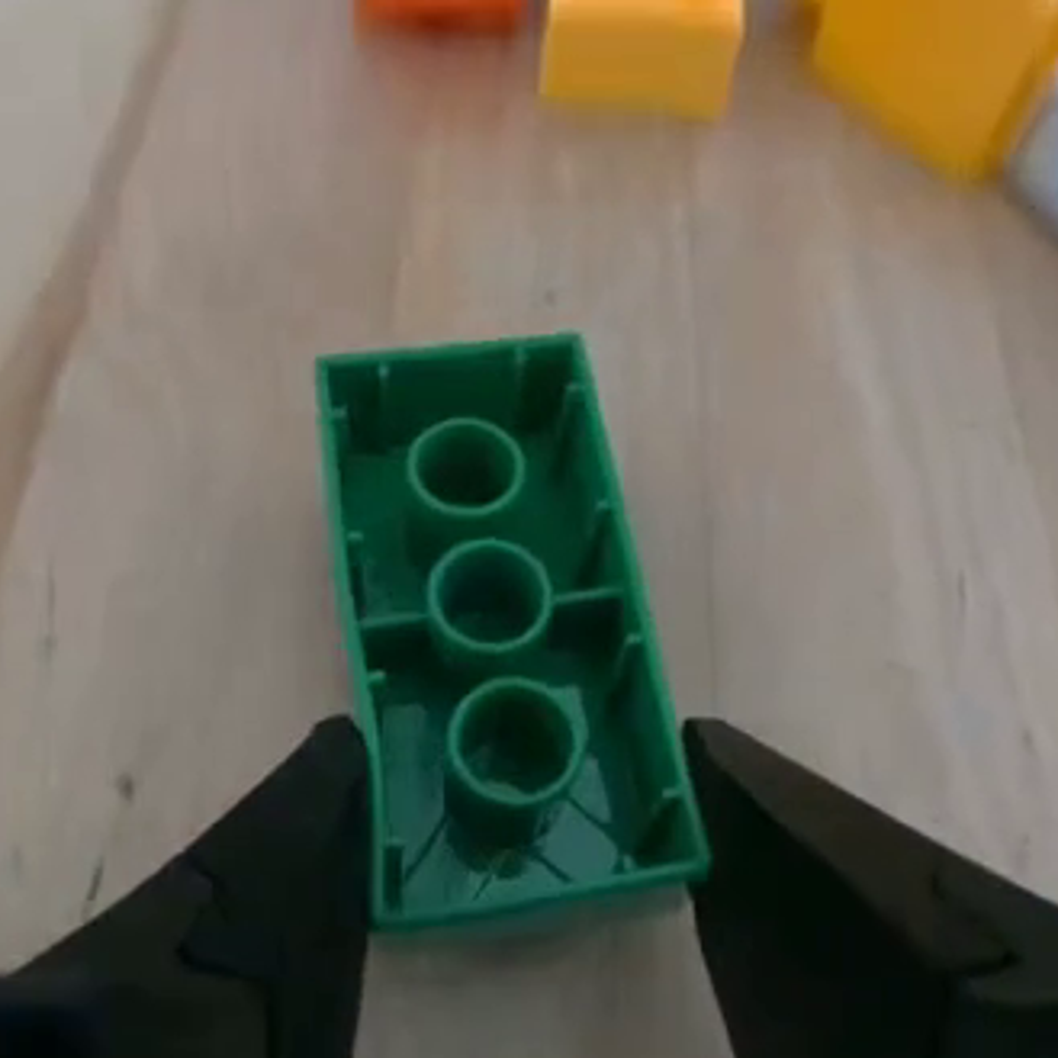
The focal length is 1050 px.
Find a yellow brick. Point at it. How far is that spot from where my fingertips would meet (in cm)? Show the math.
Where the fingertips would meet: at (524, 761), depth ≈ 10.9 cm
Yellow brick: at (635, 53), depth ≈ 17.1 cm
Ahead = object depth - fingertip depth = 17.1 - 10.9 = 6.2 cm
Right of the fingertips ≈ 2.5 cm
Down from the fingertips ≈ -10.6 cm
Distance = √(ahead² + right² + down²) = √(6.2² + 2.5² + (-10.6)²) = 12.5 cm
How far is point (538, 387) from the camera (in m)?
0.123
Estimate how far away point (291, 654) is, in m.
0.130
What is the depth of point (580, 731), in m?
0.100
